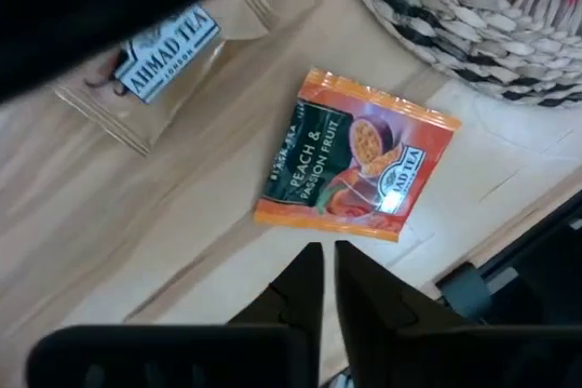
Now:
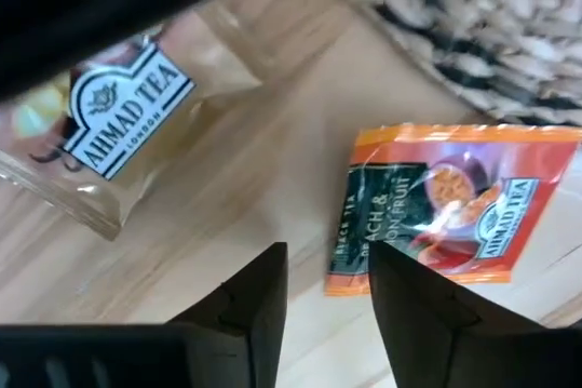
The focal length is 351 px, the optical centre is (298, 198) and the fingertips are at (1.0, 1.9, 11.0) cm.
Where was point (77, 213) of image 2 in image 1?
[117, 132]
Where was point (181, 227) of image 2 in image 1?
[196, 152]
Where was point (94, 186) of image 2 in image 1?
[134, 109]
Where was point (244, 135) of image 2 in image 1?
[252, 73]
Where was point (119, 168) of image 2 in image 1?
[156, 94]
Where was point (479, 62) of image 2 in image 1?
[426, 24]
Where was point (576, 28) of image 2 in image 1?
[494, 3]
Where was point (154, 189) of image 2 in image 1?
[178, 118]
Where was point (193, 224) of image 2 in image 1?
[205, 150]
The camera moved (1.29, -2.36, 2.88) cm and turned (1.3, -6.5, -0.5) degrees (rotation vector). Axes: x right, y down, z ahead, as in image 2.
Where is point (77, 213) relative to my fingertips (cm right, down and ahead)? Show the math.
Match in image 1: (117, 132)
Lens distortion: small
Corrected for the turn = (117, 132) rotated by (-1.3, 6.5, 0.5) degrees = (166, 142)
Parallax in x = 166 - 77 = 89 px
Pixels from centre = 166 - 298 = -132 px
Depth = (focal length · move right - pixels from centre · move ahead) / parallax = (351 · 1.29 - (-132) · 2.88) / 89 = (452.79 - (-380.16)) / 89 = 832.95 / 89 = 9.4 cm
Right of the camera = (x - centre x) · depth / focal length = (77 - 298) · 9.4 / 351 = -5.9 cm
Down from the camera = (y - centre y) · depth / focal length = (213 - 198) · 9.4 / 351 = 0.4 cm
From the fingertips = (right, down, depth) - fingertips = (-5.9, 0.4, 9.4) - (1.0, 1.9, 11.0) = (-6.9, -1.5, -1.6) cm
Between the fingers? no
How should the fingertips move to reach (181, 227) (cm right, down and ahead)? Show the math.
Match in image 1: (196, 152)
Lens distortion: small
Corrected for the turn = (196, 152) rotated by (-1.3, 6.5, 0.5) degrees = (239, 160)
Parallax in y = 160 - 227 = -67 px
Pixels from centre = 160 - 198 = -38 px
Depth = (focal length · move down - pixels from centre · move ahead) / parallax = (351 · (-2.36) - (-38) · 2.88) / (-67) = (-828.36 - (-109.44)) / (-67) = -718.92 / (-67) = 10.7 cm
Right of the camera = (x - centre x) · depth / focal length = (181 - 298) · 10.7 / 351 = -3.6 cm
Down from the camera = (y - centre y) · depth / focal length = (227 - 198) · 10.7 / 351 = 0.9 cm
From the fingertips = (right, down, depth) - fingertips = (-3.6, 0.9, 10.7) - (1.0, 1.9, 11.0) = (-4.6, -1.0, -0.3) cm
Between the fingers? maybe
